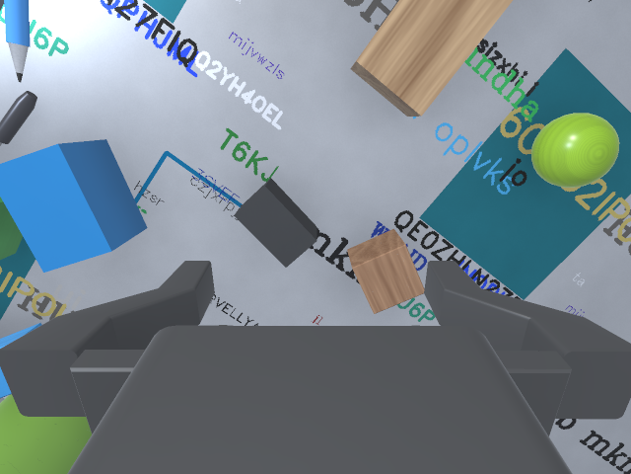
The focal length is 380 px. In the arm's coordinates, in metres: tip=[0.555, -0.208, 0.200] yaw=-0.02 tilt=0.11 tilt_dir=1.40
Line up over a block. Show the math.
Block: at (277, 223)
Spot straight below the gripper: (315, 195)
Gap right in the image: about -0.023 m
Gap up in the image: about -0.010 m
Image right, in the arm's axes = (cos(yaw), sin(yaw)) = (cos(-0.02), sin(-0.02)) = (1.000, -0.020)
Image up, in the arm's axes = (-sin(yaw), cos(yaw)) = (0.020, 1.000)
Move = gap right * image right + gap up * image up = -0.023 * (1.000, -0.020) + (-0.010) * (0.020, 1.000) = (-0.023, -0.010) m
New position = tip + move = (0.555, -0.208) + (-0.023, -0.010) = (0.532, -0.218) m
Length of the move = sqrt((-0.023)^2 + (-0.010)^2) = 0.025 m
Lined up already (within 0.02 m)? 0.025 >= 0.02, so no
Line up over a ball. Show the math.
Ball: at (575, 150)
Spot straight below the gripper: (315, 195)
Gap right in the image: about 0.140 m
Gap up in the image: about 0.032 m
Image right, in the arm's axes = (cos(yaw), sin(yaw)) = (cos(-0.02), sin(-0.02)) = (1.000, -0.020)
Image up, in the arm's axes = (-sin(yaw), cos(yaw)) = (0.020, 1.000)
Move = gap right * image right + gap up * image up = 0.140 * (1.000, -0.020) + 0.032 * (0.020, 1.000) = (0.141, 0.029) m
New position = tip + move = (0.555, -0.208) + (0.141, 0.029) = (0.696, -0.179) m
Length of the move = sqrt(0.141^2 + 0.029^2) = 0.144 m
Lined up already (within 0.02 m)? 0.144 >= 0.02, so no
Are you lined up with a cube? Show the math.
Cube: at (385, 271)
Spot straight below the gripper: (315, 195)
Gap right in the image: about 0.043 m
Gap up in the image: about -0.039 m
Image right, in the arm's axes = (cos(yaw), sin(yaw)) = (cos(-0.02), sin(-0.02)) = (1.000, -0.020)
Image up, in the arm's axes = (-sin(yaw), cos(yaw)) = (0.020, 1.000)
Move = gap right * image right + gap up * image up = 0.043 * (1.000, -0.020) + (-0.039) * (0.020, 1.000) = (0.042, -0.040) m
New position = tip + move = (0.555, -0.208) + (0.042, -0.040) = (0.597, -0.248) m
Length of the move = sqrt(0.042^2 + (-0.040)^2) = 0.058 m
Lined up (within 0.02 m)? 0.058 >= 0.02, so no
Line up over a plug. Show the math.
Plug: at (17, 117)
Spot straight below the gripper: (315, 195)
Gap right in the image: about -0.179 m
Gap up in the image: about 0.049 m
Image right, in the arm's axes = (cos(yaw), sin(yaw)) = (cos(-0.02), sin(-0.02)) = (1.000, -0.020)
Image up, in the arm's axes = (-sin(yaw), cos(yaw)) = (0.020, 1.000)
Move = gap right * image right + gap up * image up = -0.179 * (1.000, -0.020) + 0.049 * (0.020, 1.000) = (-0.178, 0.053) m
New position = tip + move = (0.555, -0.208) + (-0.178, 0.053) = (0.377, -0.155) m
Length of the move = sqrt((-0.178)^2 + 0.053^2) = 0.186 m
Lined up already (within 0.02 m)? 0.186 >= 0.02, so no
